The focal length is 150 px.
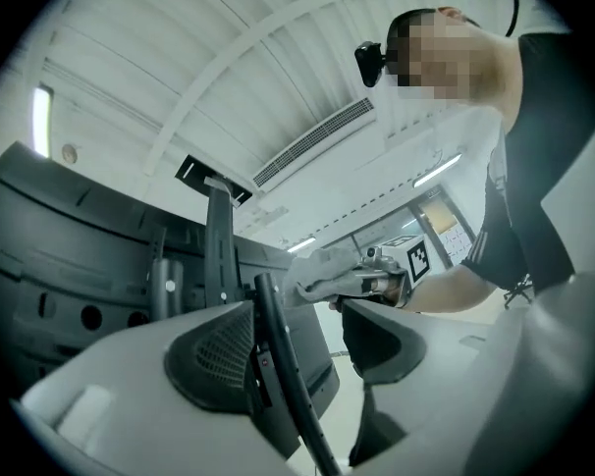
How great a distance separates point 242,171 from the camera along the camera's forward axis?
159.0 centimetres

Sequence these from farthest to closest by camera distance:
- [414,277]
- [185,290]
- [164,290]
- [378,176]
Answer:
[378,176] → [185,290] → [414,277] → [164,290]

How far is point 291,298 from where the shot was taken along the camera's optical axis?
0.640 feet

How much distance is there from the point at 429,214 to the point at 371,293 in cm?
401.9

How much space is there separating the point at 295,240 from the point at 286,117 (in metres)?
2.96

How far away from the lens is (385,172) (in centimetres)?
232.3

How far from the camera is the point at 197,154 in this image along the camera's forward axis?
1.21m

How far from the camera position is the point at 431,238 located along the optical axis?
269.5cm

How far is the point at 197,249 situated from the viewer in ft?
1.18

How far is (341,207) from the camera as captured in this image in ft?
10.01

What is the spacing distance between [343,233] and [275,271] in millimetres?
3418

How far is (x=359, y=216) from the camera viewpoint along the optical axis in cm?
341.1

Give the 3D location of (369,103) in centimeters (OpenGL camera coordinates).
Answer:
(63.8, 117.7, -93.6)

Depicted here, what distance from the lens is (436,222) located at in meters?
2.66

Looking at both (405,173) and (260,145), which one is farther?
(405,173)

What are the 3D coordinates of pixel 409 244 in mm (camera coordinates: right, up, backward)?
(163, -12, -186)

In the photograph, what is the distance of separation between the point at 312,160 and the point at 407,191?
2.77m

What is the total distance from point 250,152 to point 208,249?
1.51 m

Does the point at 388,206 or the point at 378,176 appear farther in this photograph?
the point at 388,206

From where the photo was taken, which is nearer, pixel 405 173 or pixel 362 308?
pixel 362 308

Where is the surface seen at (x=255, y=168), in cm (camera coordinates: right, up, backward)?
(-49.6, 82.4, -161.4)

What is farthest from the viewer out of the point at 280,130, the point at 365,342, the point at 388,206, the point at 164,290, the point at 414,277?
the point at 388,206

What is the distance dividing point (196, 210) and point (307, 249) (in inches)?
117.22
